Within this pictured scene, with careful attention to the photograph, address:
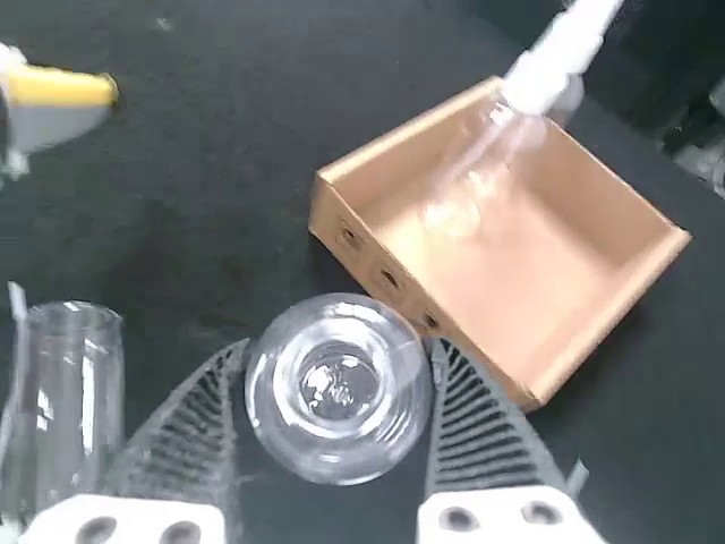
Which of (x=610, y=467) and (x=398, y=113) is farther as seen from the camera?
(x=398, y=113)

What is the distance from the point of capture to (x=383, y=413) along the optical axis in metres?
0.111

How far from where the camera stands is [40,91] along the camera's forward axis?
18.2 cm

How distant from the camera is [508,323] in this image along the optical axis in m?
0.290

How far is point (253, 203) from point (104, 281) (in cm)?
9.0

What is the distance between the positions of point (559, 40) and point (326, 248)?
155mm

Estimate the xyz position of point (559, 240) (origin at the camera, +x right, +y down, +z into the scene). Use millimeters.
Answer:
(126, -16, 322)

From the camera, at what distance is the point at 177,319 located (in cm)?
26.3

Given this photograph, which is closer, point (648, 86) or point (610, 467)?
point (610, 467)

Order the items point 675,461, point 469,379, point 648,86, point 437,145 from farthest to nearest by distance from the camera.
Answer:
point 648,86 > point 437,145 > point 675,461 > point 469,379

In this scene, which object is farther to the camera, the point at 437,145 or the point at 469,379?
the point at 437,145

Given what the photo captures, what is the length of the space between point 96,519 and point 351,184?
22.4 cm

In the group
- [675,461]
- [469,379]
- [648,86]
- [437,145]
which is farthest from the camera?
[648,86]

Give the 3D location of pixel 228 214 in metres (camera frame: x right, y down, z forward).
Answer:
(-0.074, -0.030, 0.295)

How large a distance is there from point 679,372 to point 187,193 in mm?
301

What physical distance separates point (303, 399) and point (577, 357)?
162 mm

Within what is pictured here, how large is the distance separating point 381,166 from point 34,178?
0.193 metres

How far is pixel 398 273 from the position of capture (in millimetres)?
261

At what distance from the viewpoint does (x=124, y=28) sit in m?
0.346

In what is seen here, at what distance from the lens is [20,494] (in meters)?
0.212

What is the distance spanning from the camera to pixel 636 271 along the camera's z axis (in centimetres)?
26.7

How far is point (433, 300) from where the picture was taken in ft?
0.822

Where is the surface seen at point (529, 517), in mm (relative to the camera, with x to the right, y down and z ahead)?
(26, 38, 78)
